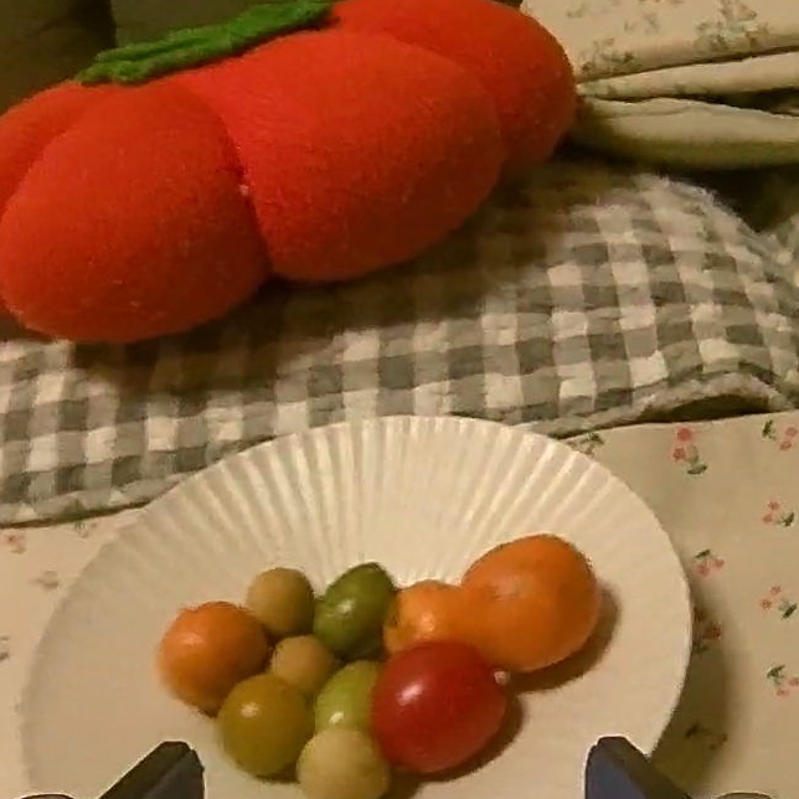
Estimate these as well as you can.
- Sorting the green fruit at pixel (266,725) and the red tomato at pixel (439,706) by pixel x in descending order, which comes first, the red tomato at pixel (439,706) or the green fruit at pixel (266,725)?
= the red tomato
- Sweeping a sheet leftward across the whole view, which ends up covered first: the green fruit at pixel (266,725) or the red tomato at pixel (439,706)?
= the red tomato
